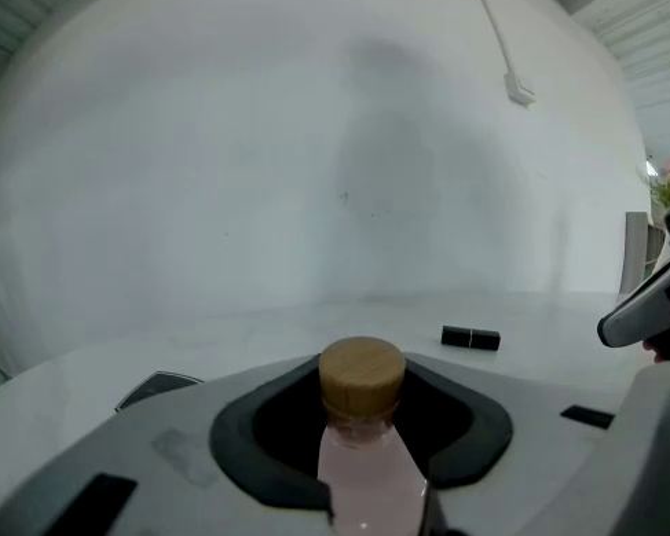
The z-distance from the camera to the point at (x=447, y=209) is 39.4 cm.
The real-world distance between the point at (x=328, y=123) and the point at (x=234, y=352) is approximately 42.0 cm.
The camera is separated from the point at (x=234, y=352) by 25.1 cm.
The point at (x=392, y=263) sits 40.9 cm from the camera.
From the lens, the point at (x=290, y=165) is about 36.3 cm away.
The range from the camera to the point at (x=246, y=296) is 40.5 cm.
